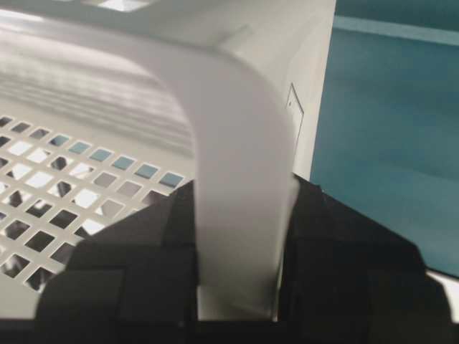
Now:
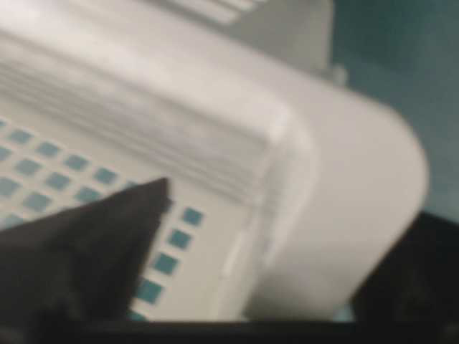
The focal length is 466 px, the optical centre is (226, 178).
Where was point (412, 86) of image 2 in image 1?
out of view
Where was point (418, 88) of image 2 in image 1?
out of view
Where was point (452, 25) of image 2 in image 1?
out of view
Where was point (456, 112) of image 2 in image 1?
out of view
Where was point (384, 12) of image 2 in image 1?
out of view
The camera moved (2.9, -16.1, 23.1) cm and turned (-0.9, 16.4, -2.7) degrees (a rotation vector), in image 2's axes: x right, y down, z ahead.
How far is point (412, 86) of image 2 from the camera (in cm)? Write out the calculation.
In image 1: out of view, so can't triangulate
Depth: about 17.9 cm
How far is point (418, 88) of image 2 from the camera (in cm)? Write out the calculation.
In image 1: out of view, so can't triangulate
Depth: about 17.9 cm
